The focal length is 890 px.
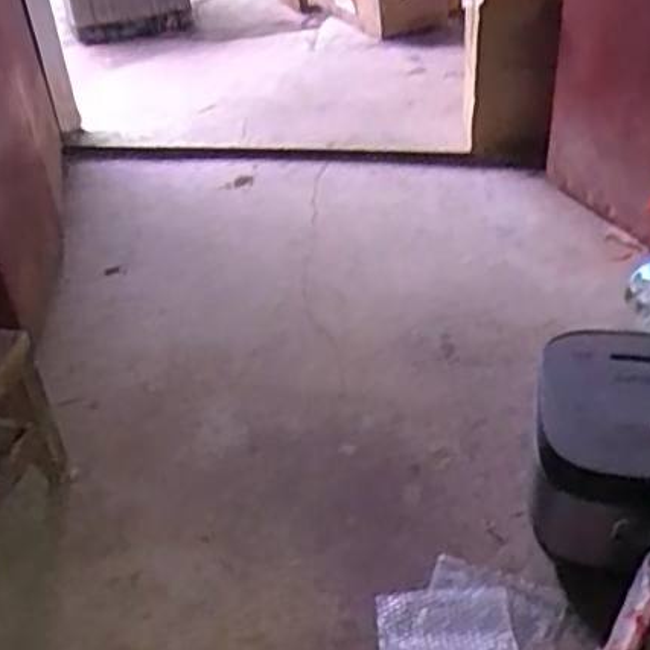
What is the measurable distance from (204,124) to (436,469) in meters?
1.364

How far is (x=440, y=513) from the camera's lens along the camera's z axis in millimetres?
1324

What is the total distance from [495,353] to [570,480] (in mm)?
497

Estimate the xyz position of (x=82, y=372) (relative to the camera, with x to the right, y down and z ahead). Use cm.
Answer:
(-46.7, 9.1, 173.6)

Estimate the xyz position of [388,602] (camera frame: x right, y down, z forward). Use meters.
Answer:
(0.087, 0.375, 1.199)

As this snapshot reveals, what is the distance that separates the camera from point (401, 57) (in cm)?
272.5

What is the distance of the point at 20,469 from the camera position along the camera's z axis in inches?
52.97

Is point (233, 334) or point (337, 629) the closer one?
point (337, 629)

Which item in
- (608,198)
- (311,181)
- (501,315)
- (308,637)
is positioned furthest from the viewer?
(311,181)

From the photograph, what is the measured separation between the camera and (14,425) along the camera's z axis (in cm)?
137.4

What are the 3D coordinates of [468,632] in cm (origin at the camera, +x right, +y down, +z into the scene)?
(18.6, 39.9, 114.5)

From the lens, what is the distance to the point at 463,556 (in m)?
1.258

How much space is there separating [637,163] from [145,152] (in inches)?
46.03

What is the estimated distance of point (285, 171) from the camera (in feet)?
7.252

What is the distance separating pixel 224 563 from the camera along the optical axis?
1.276 metres

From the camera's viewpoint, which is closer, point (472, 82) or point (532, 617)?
point (532, 617)

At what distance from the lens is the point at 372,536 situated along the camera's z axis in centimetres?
130.1

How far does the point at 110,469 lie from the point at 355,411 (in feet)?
1.394

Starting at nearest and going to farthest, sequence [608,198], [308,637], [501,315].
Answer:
1. [308,637]
2. [501,315]
3. [608,198]

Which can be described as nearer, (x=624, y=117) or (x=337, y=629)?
(x=337, y=629)

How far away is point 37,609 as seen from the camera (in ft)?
4.003

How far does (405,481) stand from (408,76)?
164.4 centimetres

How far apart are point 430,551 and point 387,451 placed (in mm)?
214
